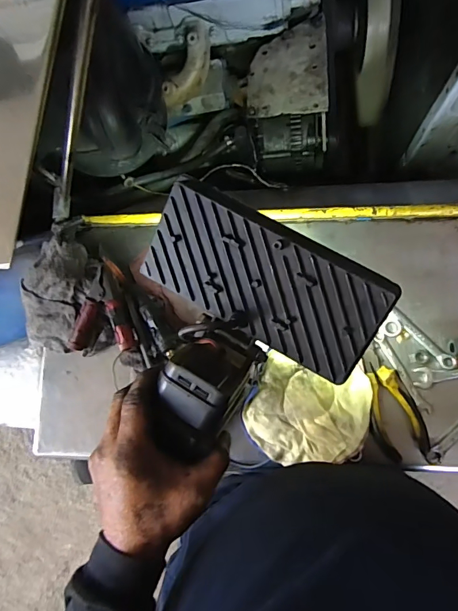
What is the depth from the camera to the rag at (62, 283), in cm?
57.0
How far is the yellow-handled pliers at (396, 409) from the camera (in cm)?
50.0
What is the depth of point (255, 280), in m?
0.358
